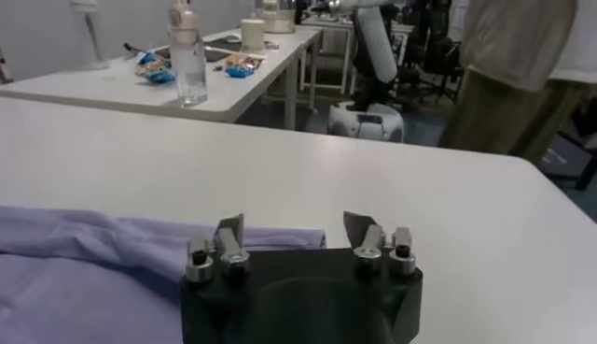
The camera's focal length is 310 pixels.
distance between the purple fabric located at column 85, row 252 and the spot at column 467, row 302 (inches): 15
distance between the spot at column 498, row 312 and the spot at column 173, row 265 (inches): 12
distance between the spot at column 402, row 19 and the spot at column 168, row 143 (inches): 165
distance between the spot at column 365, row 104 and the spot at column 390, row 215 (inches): 81
